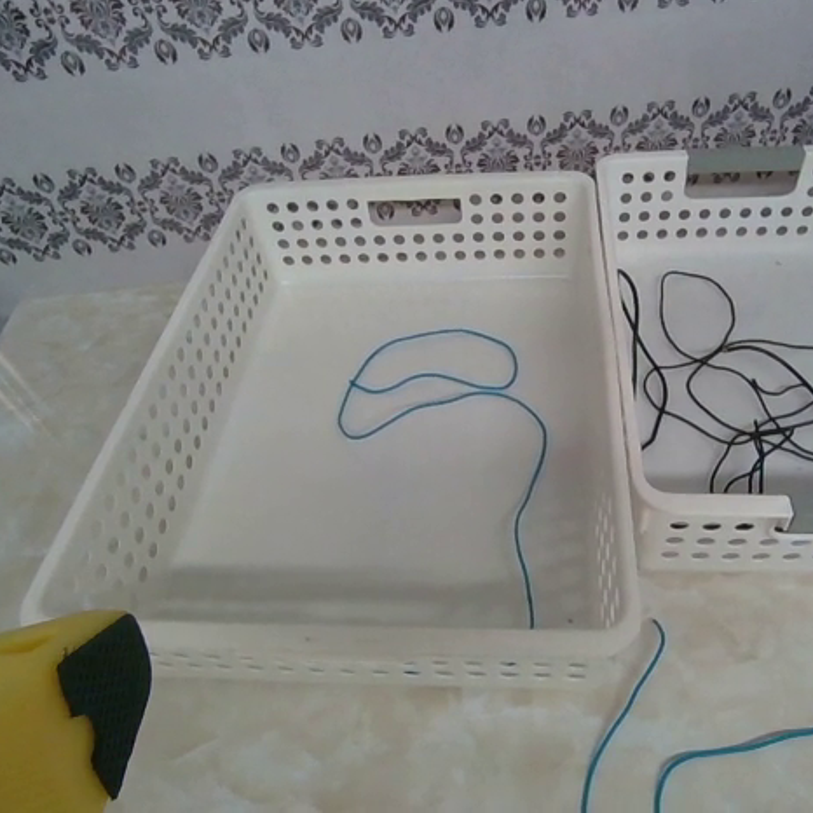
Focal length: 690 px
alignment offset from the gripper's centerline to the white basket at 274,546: left: 5 in; down: 7 in
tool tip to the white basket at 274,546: 12 in
